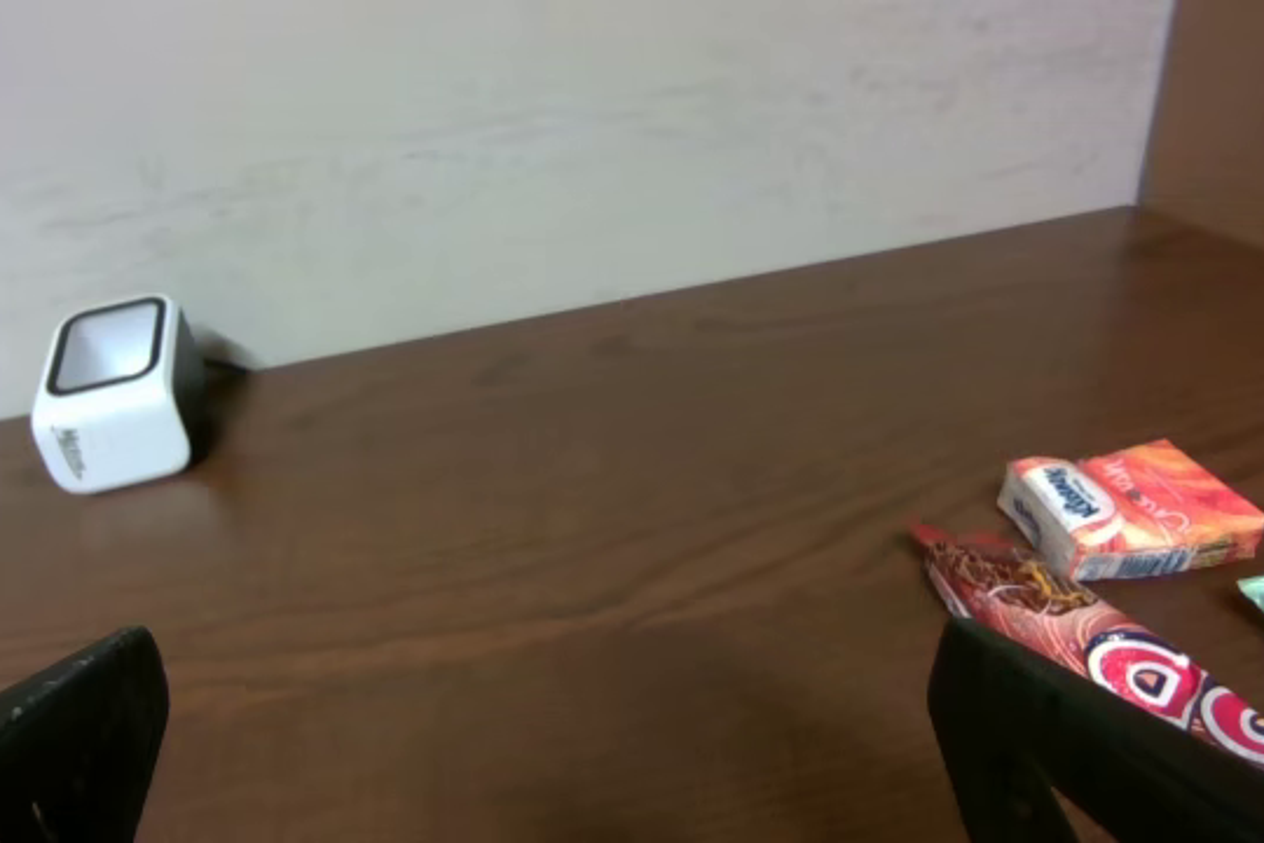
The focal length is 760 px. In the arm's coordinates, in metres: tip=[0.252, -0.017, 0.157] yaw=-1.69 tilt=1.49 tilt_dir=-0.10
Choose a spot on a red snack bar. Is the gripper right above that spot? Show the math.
Red snack bar: pixel (1084, 645)
Spot straight below the gripper: below the picture
Gap right in the picture ≈ 0.161 m
Gap up in the picture ≈ 0.123 m
Picture right, in the arm's axes = (cos(yaw), sin(yaw)) = (cos(-1.69), sin(-1.69)) = (-0.119, -0.993)
Picture up, in the arm's axes = (-sin(yaw), cos(yaw)) = (0.993, -0.119)
Move = gap right * picture right + gap up * picture up = 0.161 * (-0.119, -0.993) + 0.123 * (0.993, -0.119) = (0.103, -0.175) m
New position = tip + move = (0.252, -0.017) + (0.103, -0.175) = (0.355, -0.192) m
Length of the move = sqrt(0.103^2 + (-0.175)^2) = 0.203 m
Lined up (within 0.02 m)? 0.203 >= 0.02, so no
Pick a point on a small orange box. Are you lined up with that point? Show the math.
Small orange box: pixel (1136, 509)
Spot straight below the gripper: below the picture
Gap right in the picture ≈ 0.216 m
Gap up in the picture ≈ 0.184 m
Picture right, in the arm's axes = (cos(yaw), sin(yaw)) = (cos(-1.69), sin(-1.69)) = (-0.119, -0.993)
Picture up, in the arm's axes = (-sin(yaw), cos(yaw)) = (0.993, -0.119)
Move = gap right * picture right + gap up * picture up = 0.216 * (-0.119, -0.993) + 0.184 * (0.993, -0.119) = (0.157, -0.236) m
New position = tip + move = (0.252, -0.017) + (0.157, -0.236) = (0.409, -0.253) m
Length of the move = sqrt(0.157^2 + (-0.236)^2) = 0.283 m
Lined up (within 0.02 m)? 0.283 >= 0.02, so no
